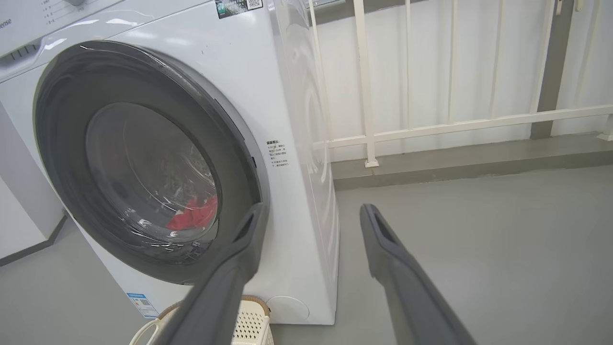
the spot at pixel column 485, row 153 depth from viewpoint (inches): 48.3
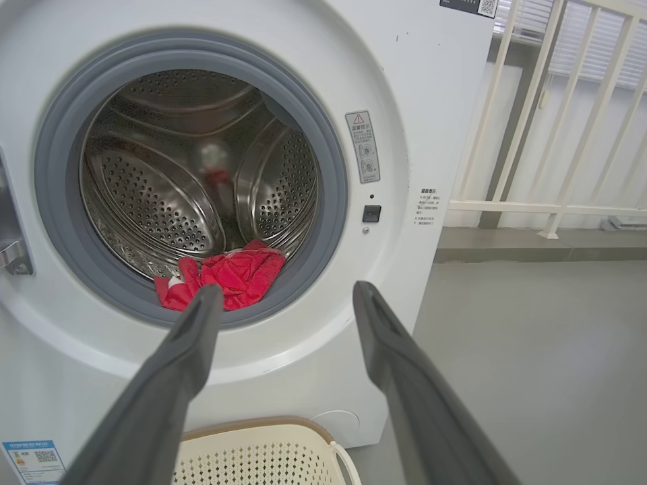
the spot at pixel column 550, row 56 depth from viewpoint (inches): 59.6
